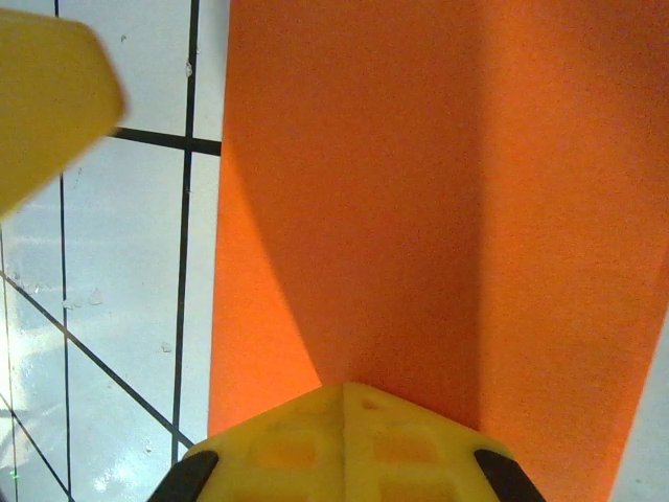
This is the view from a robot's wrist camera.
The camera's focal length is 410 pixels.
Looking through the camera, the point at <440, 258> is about 8 cm away.
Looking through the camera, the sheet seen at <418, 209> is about 8 cm away.
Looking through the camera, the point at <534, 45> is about 6 cm away.
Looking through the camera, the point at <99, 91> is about 7 cm away.
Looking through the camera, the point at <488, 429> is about 7 cm away.
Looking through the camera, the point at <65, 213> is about 19 cm away.
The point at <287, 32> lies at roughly 9 cm from the camera.
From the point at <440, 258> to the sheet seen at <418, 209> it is 1 cm.
